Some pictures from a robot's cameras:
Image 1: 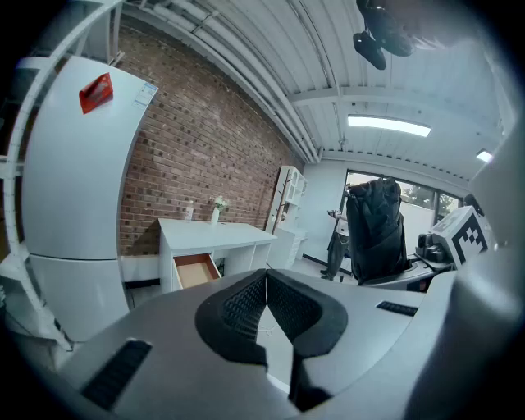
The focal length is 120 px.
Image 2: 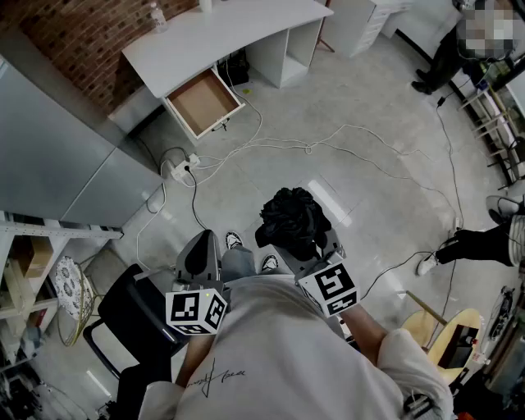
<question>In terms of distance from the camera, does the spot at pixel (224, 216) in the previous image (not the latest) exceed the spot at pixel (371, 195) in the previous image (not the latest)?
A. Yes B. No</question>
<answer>A.</answer>
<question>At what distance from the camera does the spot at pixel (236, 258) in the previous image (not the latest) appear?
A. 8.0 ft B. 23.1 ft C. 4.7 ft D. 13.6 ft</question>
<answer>C.</answer>
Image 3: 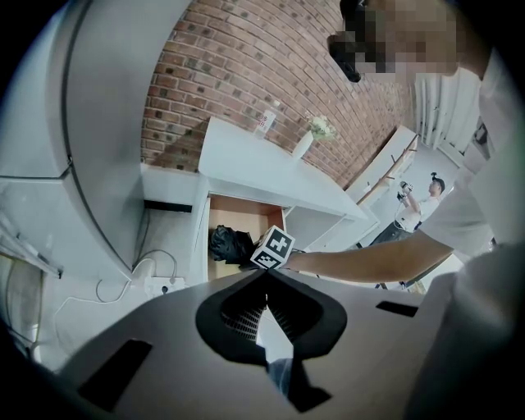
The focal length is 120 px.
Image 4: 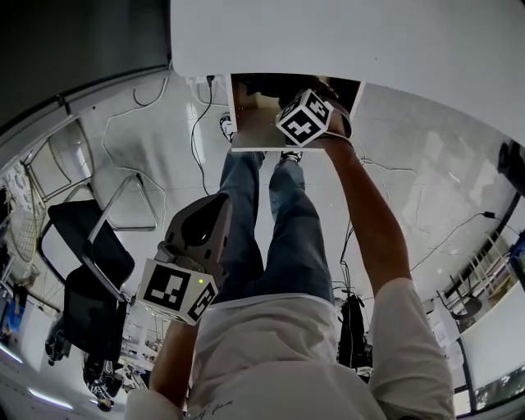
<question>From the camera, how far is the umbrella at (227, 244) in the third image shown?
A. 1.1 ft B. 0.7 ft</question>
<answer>A.</answer>
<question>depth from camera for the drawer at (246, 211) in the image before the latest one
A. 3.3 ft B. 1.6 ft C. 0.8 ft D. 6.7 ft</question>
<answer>B.</answer>
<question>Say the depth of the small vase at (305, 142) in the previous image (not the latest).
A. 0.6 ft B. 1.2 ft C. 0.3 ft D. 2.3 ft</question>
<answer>D.</answer>
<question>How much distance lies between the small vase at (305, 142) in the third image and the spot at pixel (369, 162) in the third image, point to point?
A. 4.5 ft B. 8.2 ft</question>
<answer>A.</answer>
